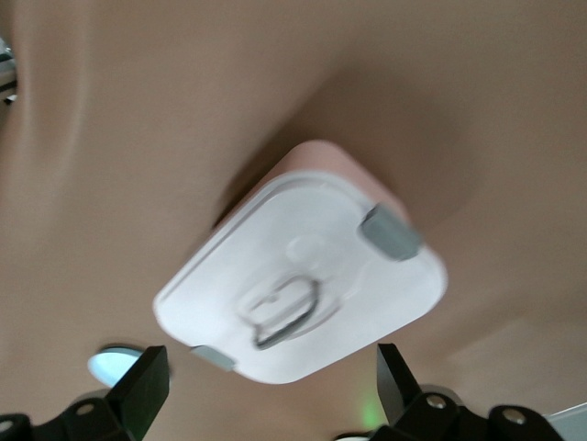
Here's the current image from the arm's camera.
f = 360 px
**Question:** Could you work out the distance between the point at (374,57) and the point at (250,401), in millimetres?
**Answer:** The distance is about 825mm.

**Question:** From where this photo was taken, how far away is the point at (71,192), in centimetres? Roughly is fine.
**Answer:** 54cm from the camera.

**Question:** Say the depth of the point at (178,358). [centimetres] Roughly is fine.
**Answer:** About 79cm from the camera.

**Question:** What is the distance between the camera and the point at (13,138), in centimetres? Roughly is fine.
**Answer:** That's 49cm.

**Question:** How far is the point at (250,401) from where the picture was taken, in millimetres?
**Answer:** Depth: 882mm.

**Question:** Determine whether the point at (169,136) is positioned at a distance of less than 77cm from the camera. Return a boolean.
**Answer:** True

